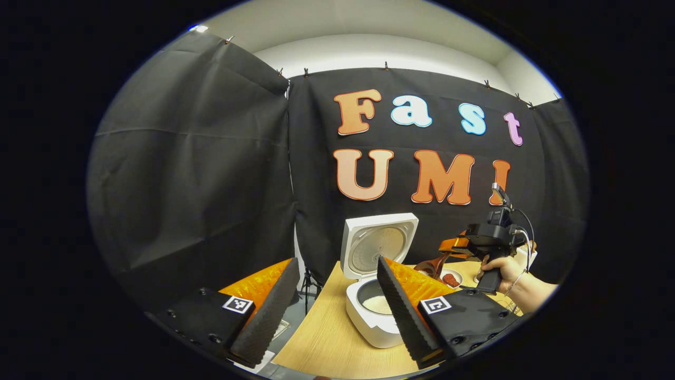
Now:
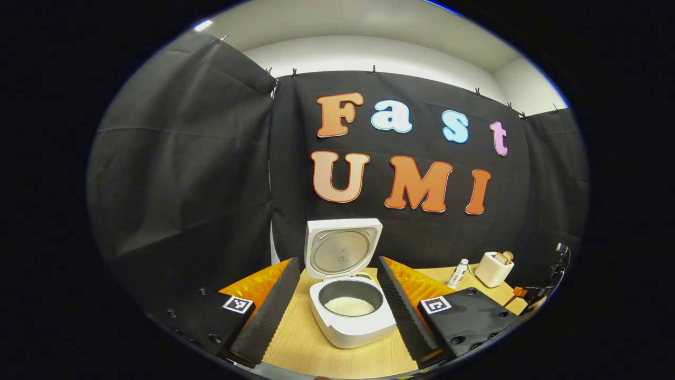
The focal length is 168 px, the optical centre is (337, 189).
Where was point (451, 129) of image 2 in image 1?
[469, 121]
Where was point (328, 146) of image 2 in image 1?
[350, 144]
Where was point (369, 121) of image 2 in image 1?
[389, 117]
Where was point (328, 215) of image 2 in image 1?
[353, 213]
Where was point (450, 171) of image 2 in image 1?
[472, 163]
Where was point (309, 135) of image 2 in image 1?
[329, 133]
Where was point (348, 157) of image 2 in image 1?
[372, 154]
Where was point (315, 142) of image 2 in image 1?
[336, 140]
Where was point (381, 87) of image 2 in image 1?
[396, 83]
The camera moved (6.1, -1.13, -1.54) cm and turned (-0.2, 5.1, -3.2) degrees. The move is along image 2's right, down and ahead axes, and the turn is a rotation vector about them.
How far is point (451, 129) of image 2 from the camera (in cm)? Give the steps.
Match in image 1: (469, 121)
Lens distortion: too large to triangulate
Depth by eye ≈ 76.2 cm
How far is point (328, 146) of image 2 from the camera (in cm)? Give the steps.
Match in image 1: (350, 144)
Lens distortion: too large to triangulate
Depth by eye ≈ 93.4 cm
